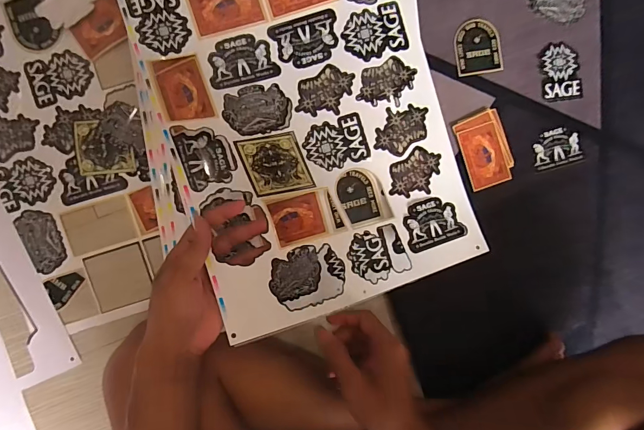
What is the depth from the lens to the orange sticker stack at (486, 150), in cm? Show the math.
Opposite edges: (473, 114), (496, 185)
Real size across the view ≈ 9.9 cm
Size in the image = √((496 − 473)² + (185 − 114)²) = 75 px
Focal length ≈ 370 px
Depth = focal length × real size / size in the image = 370 × 9.9 / 75 = 48.8 cm
